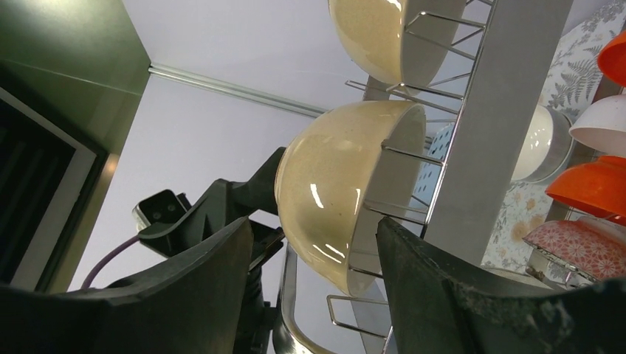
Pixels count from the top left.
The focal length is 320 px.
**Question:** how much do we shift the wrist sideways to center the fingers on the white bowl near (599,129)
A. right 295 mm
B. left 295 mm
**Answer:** A. right 295 mm

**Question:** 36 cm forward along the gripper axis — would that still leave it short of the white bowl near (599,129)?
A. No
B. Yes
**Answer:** A. No

